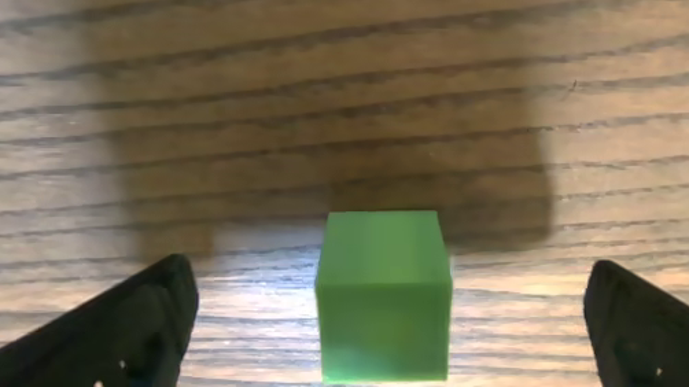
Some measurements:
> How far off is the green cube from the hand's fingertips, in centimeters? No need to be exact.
2 cm away.
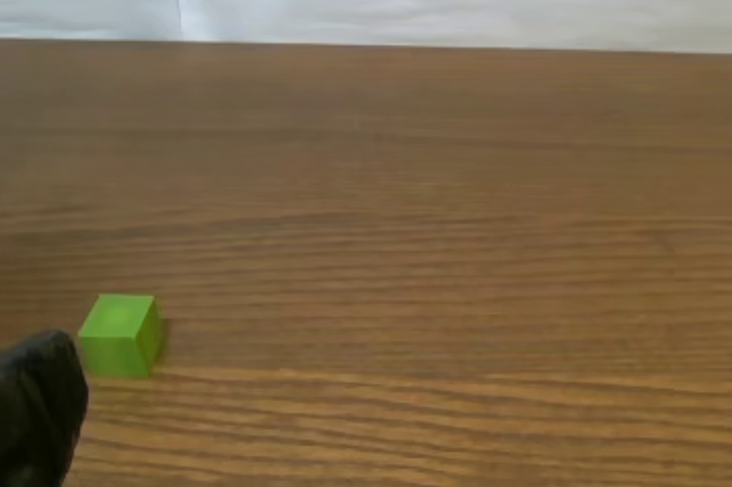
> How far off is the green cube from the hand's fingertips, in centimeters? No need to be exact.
25 cm away.
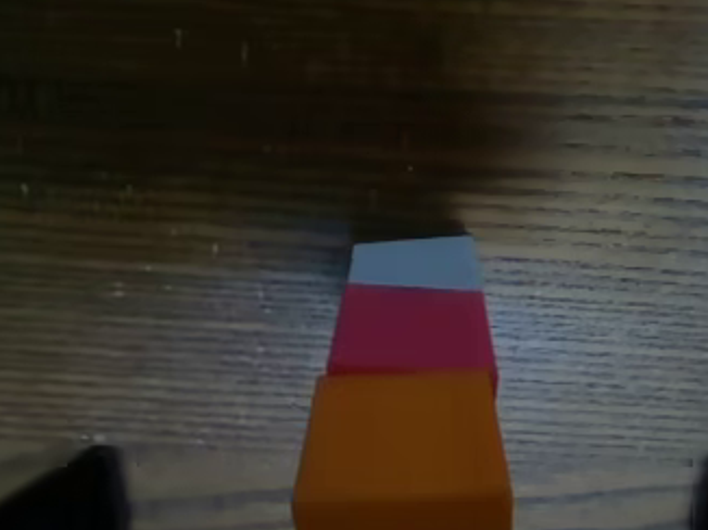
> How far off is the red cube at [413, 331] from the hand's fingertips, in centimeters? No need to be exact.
3 cm away.
